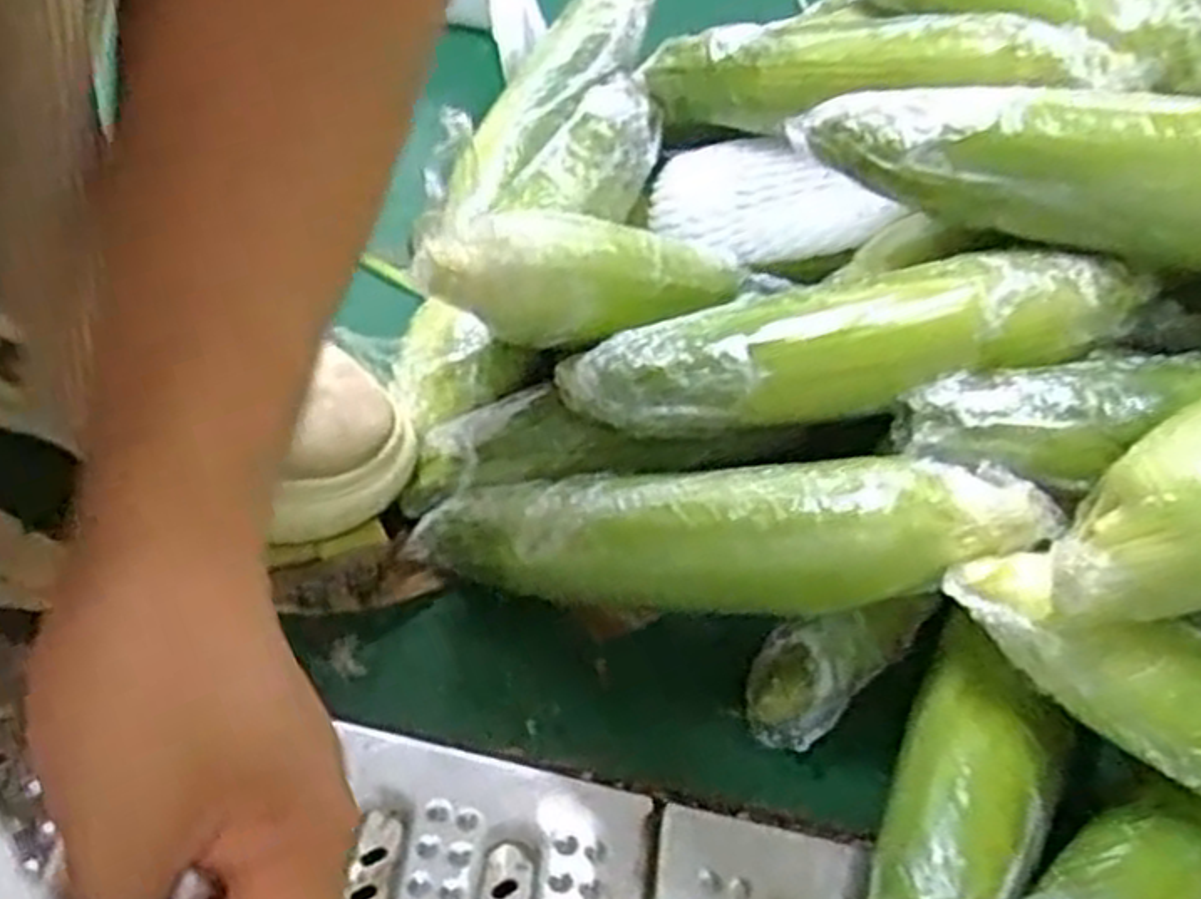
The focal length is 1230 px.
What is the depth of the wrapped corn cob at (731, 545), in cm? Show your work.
Endpoints: (413, 558), (1061, 520)
Real span ≈ 24.7 cm
Span in the image = √((1061 − 413)² + (558 − 520)²) = 649 px
Distance = focal length × real span ÷ span in the image = 1230 × 24.7 ÷ 649 = 46.8 cm
